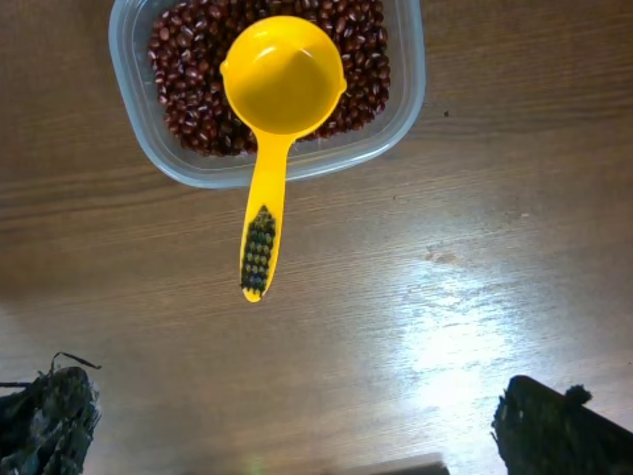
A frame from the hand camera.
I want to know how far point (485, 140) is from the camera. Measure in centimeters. 31.8 cm.
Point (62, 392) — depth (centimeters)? 8.2 cm.
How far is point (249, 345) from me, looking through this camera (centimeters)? 36.1 cm.
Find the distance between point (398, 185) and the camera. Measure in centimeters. 32.4 cm.
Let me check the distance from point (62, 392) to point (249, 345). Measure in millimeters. 286 mm.
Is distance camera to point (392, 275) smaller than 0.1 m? No.
